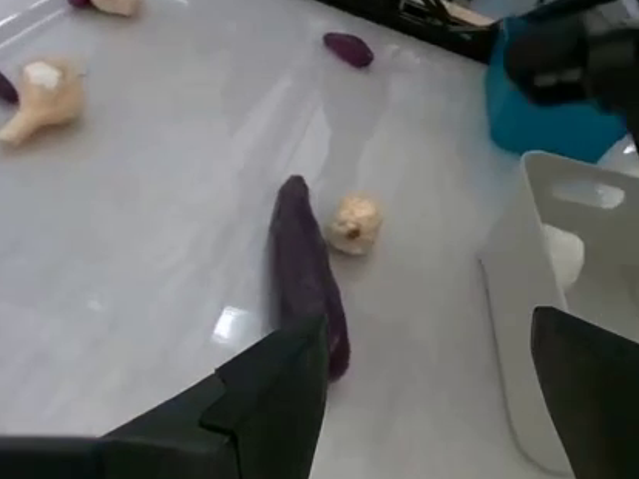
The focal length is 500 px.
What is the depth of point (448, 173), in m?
0.437
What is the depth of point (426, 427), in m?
0.268
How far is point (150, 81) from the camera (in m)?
0.398
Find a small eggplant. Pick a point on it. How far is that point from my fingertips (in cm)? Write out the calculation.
Where the fingertips would meet: pixel (430, 338), depth: about 11.0 cm
Small eggplant: pixel (306, 286), depth: about 25.9 cm
Ahead = object depth - fingertip depth = 25.9 - 11.0 = 14.9 cm
Right of the fingertips: about -5.0 cm
Down from the fingertips: about -0.1 cm
Distance = sqrt(ahead^2 + right^2 + down^2) = sqrt(14.9^2 + (-5.0)^2 + (-0.1)^2) = 15.7 cm
